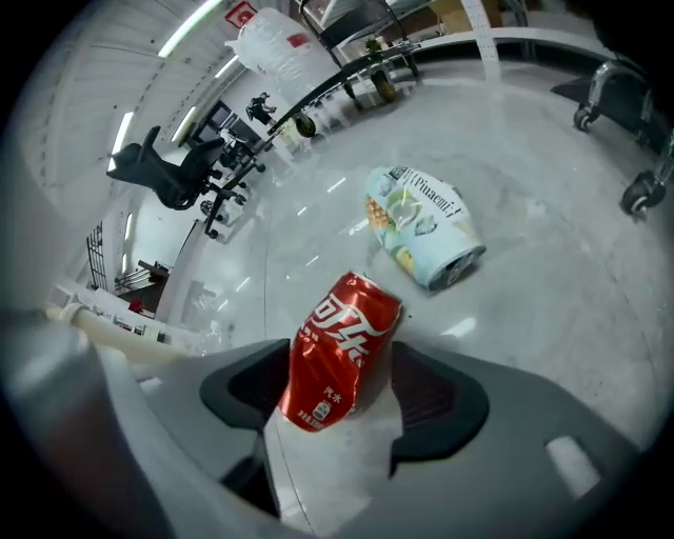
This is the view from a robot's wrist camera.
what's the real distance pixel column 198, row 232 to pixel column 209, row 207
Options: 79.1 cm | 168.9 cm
168.9 cm
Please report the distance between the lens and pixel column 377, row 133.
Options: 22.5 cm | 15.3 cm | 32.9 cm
32.9 cm
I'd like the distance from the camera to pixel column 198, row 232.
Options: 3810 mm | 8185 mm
3810 mm
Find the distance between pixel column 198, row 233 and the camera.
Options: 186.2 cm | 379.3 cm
379.3 cm
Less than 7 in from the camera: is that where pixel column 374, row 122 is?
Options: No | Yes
No
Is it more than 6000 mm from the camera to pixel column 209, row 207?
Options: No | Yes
No
